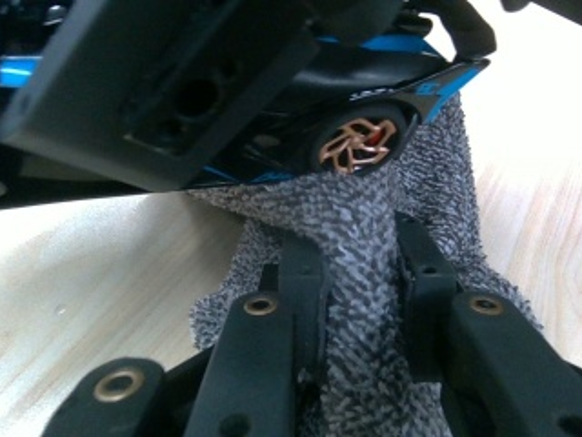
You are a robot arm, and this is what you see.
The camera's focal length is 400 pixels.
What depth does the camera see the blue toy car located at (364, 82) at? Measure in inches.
About 2.8 in.
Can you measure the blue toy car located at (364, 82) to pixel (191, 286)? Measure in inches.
I'd say 4.0 in.
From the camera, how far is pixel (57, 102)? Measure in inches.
Estimated at 1.8 in.
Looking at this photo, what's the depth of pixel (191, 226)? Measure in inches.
Approximately 6.3 in.
